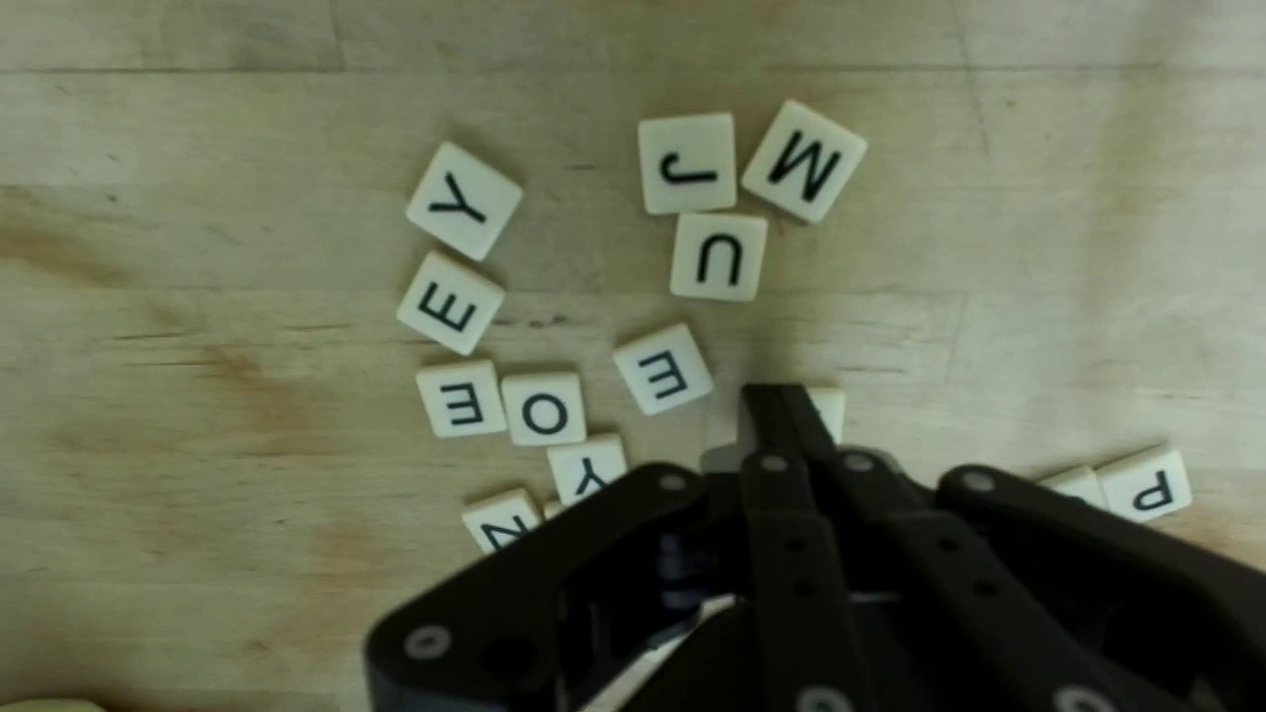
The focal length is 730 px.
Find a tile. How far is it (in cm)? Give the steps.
Pixel: (811, 151)
Edges: (779, 206), (829, 119)
Size in the image = sqrt((829 - 779)^2 + (206 - 119)^2) = 100 px
Actual size: about 1.9 cm
Depth = focal length * actual size / size in the image = 730 * 1.9 / 100 = 13.9 cm
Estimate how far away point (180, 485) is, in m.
0.19
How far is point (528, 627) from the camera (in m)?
0.09
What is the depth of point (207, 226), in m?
0.16
